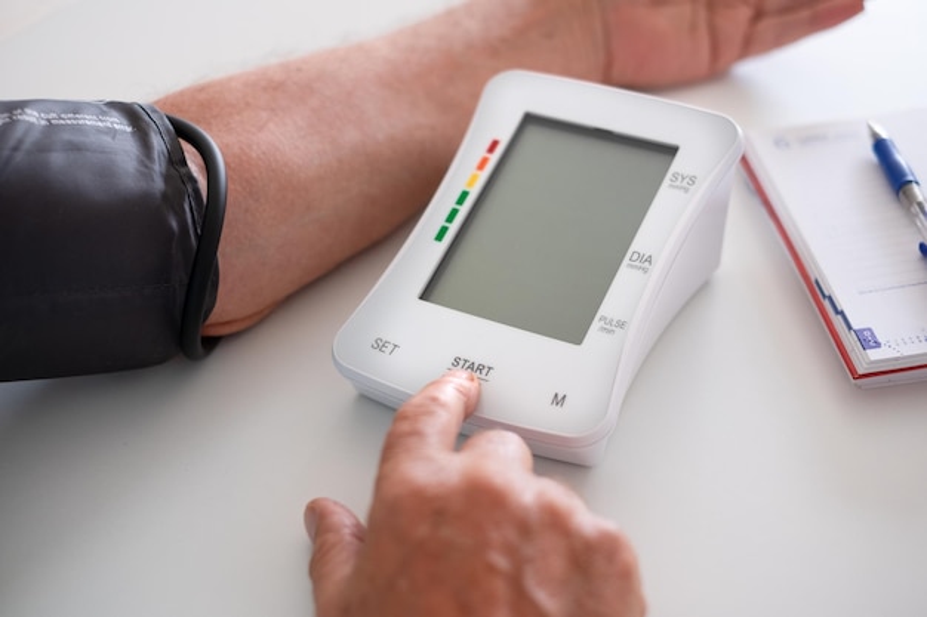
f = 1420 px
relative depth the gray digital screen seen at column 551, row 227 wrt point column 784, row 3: -9.5 centimetres
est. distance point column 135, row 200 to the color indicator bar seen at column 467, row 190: 12.1 centimetres
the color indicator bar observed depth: 52.0 centimetres
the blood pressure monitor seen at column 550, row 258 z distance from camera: 50.0 centimetres
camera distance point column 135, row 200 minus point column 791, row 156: -8.0 centimetres
